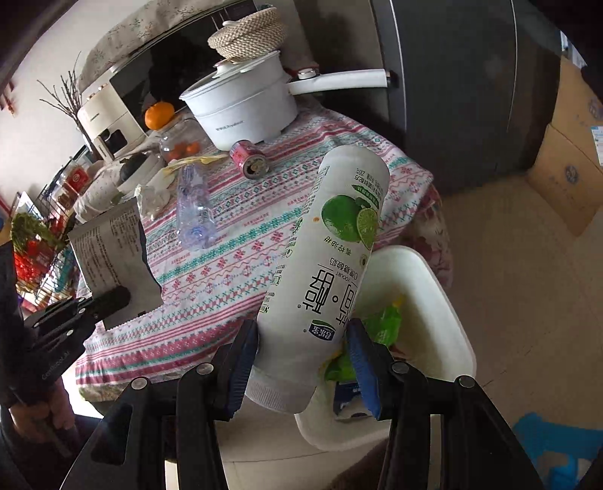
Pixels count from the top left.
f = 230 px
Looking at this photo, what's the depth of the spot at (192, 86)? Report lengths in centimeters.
It's 37 cm away.
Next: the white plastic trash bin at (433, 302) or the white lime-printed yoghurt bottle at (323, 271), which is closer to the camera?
The white lime-printed yoghurt bottle.
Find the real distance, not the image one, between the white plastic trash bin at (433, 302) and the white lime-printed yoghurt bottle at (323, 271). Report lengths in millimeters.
~233 mm
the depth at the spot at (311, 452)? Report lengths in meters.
Roughly 0.39 m.
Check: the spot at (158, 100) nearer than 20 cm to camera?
no
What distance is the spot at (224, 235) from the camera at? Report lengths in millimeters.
I'd say 330 mm.
